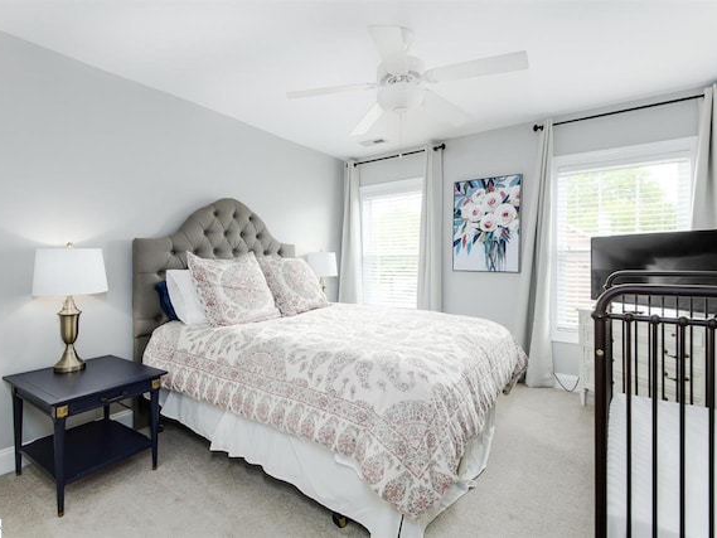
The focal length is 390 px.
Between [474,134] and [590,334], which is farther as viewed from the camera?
[474,134]

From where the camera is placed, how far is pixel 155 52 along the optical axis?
252cm

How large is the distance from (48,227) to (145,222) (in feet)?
2.09

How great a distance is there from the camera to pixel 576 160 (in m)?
3.69

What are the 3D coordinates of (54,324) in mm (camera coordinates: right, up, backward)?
(-1957, -357, -2469)

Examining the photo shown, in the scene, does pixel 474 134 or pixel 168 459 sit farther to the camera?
pixel 474 134

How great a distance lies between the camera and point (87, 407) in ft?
6.55

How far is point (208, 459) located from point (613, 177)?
3.95 m

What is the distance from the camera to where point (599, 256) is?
331 centimetres

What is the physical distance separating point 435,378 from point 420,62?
5.60 feet

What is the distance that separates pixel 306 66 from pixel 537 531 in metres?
3.02

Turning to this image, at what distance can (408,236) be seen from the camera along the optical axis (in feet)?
15.8

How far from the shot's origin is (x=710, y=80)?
3.05m

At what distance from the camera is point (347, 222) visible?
199 inches

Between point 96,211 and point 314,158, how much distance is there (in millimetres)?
2565

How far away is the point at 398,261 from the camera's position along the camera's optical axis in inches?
193

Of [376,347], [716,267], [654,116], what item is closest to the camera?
[376,347]

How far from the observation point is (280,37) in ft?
7.83

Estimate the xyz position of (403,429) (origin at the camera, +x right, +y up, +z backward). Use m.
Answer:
(0.18, -0.66, -1.62)

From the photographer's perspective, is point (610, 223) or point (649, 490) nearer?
point (649, 490)

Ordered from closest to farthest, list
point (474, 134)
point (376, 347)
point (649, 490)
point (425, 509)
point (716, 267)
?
point (649, 490) → point (425, 509) → point (376, 347) → point (716, 267) → point (474, 134)

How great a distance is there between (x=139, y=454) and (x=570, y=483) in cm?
256

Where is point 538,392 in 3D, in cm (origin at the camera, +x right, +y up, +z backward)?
(166, -114, -367)
